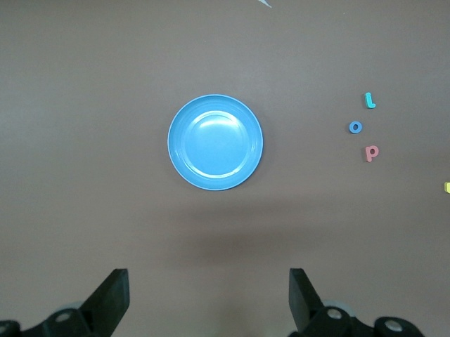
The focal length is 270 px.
| TCP to the blue plate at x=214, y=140 along tool axis (centimeters) | 42.2 |
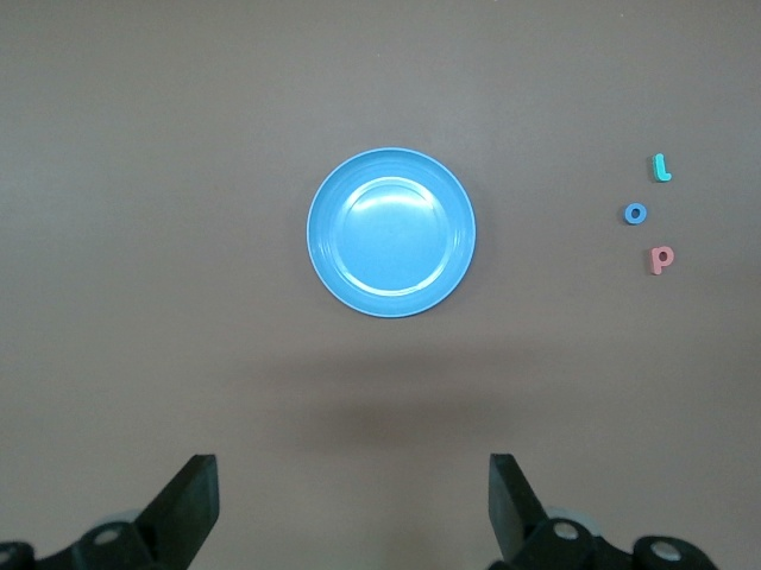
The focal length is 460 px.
| TCP to the blue plate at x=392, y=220 along tool axis (centimeters) | 40.1 |
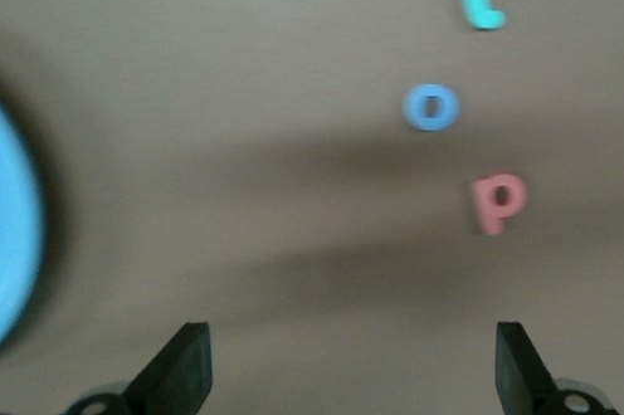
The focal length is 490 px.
| TCP to the blue plate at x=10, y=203 along tool axis (centimeters) | 7.3 |
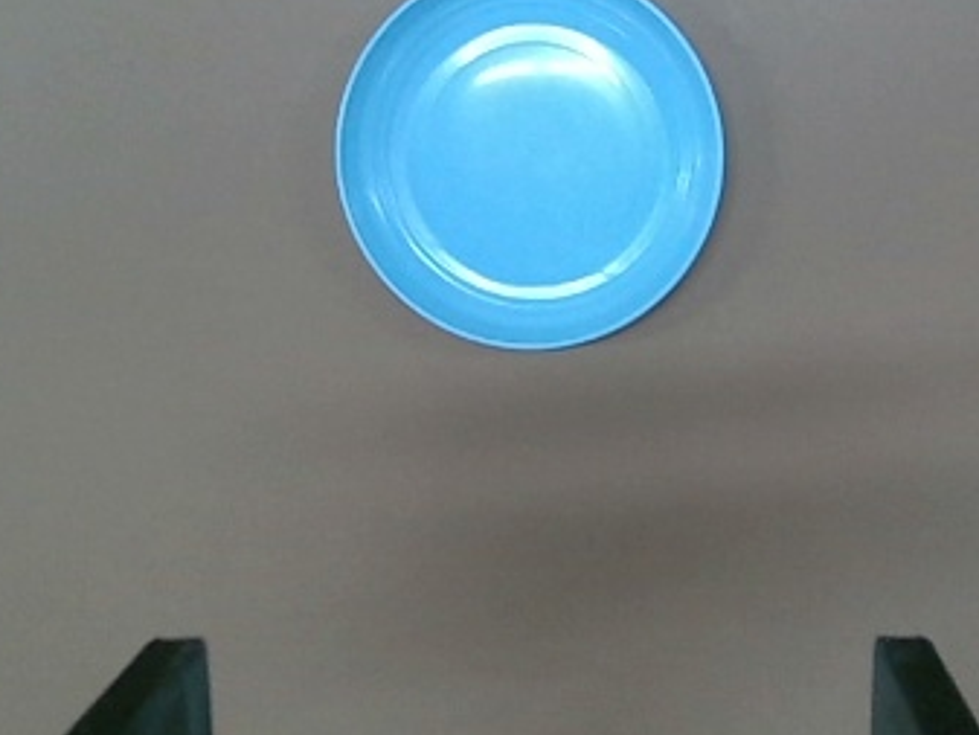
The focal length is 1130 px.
| TCP to the blue plate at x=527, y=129 along tool axis (centimeters) | 42.9 |
